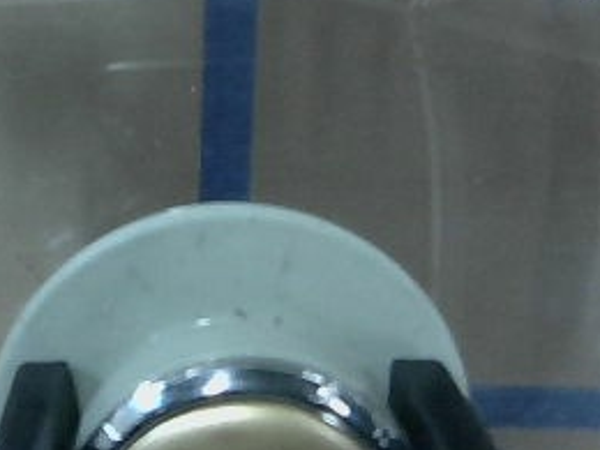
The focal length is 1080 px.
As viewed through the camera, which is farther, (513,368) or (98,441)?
(513,368)

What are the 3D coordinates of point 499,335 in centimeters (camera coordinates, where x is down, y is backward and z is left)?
(2.2, -22.7, -4.0)

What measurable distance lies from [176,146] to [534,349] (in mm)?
84

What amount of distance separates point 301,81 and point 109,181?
0.134 feet

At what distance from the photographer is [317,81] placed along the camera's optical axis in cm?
20.4

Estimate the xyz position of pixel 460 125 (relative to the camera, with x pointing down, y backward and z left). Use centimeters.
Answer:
(-1.9, -21.0, -3.0)

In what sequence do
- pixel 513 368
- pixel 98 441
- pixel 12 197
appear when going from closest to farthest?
pixel 98 441 → pixel 12 197 → pixel 513 368

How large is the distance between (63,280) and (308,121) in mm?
76

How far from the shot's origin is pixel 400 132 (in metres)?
0.210

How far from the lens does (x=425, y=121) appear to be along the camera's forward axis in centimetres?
20.9

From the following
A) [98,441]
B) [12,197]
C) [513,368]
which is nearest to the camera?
[98,441]

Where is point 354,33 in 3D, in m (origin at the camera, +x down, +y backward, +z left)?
(-0.035, -0.201, -0.010)

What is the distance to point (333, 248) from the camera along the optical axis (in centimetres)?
14.7

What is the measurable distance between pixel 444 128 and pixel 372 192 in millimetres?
18

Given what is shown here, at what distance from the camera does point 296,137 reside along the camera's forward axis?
208 mm

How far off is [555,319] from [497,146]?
39 mm

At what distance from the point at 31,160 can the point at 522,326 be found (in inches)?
4.08

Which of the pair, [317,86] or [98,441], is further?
[317,86]

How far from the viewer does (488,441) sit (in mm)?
130

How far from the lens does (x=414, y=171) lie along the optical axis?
0.213m

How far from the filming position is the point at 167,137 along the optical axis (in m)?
0.203

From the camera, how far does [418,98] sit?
208 millimetres
